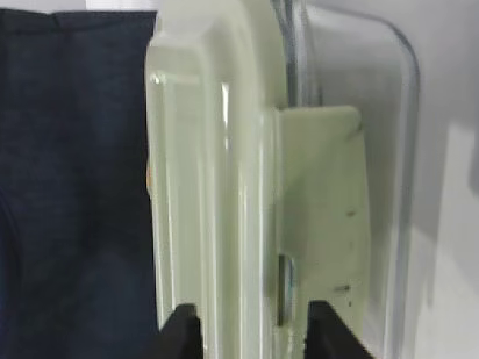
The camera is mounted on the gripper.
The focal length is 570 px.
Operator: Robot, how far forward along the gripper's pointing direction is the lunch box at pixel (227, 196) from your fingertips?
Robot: 0.030 metres.
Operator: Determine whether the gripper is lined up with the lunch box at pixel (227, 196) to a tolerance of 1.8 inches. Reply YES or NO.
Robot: YES.
